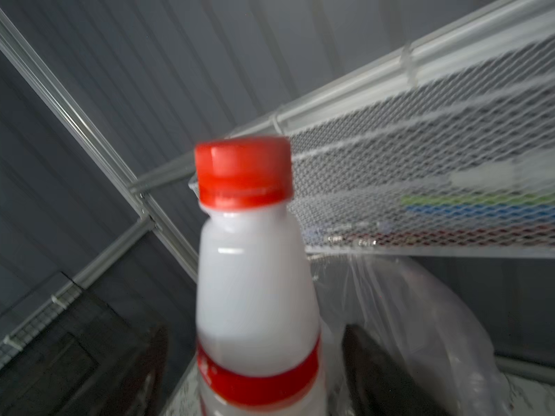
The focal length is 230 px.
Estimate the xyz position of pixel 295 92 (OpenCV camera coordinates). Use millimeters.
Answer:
(20, -135, 289)

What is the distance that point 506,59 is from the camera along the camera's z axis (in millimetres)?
186

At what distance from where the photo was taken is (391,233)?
0.701 ft

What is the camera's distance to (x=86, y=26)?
363 millimetres

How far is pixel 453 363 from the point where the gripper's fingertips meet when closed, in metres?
0.184

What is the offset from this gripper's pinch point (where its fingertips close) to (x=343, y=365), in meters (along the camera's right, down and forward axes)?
(0.038, 0.013, 0.008)

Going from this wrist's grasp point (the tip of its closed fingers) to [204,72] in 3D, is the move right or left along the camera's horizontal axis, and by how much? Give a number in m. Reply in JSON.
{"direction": "left", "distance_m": 0.096}

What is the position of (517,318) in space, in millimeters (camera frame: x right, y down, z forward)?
(332, 143, 362)

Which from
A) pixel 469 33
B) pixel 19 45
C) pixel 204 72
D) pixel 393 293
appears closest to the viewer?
pixel 469 33

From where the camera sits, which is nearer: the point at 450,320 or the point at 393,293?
the point at 450,320

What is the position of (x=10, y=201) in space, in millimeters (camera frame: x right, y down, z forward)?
(-555, -13, 431)

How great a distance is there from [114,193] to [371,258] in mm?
639

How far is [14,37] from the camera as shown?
42.4 cm

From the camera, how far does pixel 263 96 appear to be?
12.25 inches

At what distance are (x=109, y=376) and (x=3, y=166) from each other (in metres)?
0.645

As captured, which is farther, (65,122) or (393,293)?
(65,122)

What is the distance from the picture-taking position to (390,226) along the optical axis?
21.8cm

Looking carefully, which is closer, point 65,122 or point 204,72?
point 204,72

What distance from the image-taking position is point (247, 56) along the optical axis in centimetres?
28.6

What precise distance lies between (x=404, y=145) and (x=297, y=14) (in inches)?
6.45

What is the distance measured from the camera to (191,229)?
2.141ft

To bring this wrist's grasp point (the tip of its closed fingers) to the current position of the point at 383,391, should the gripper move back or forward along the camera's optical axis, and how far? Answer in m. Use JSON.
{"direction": "back", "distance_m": 0.023}

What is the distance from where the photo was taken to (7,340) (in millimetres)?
402

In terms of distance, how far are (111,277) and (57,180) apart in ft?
0.839

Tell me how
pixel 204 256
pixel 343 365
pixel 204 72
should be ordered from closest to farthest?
pixel 204 256 → pixel 343 365 → pixel 204 72

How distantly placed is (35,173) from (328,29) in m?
0.639

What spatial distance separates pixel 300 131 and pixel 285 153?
22.5 cm
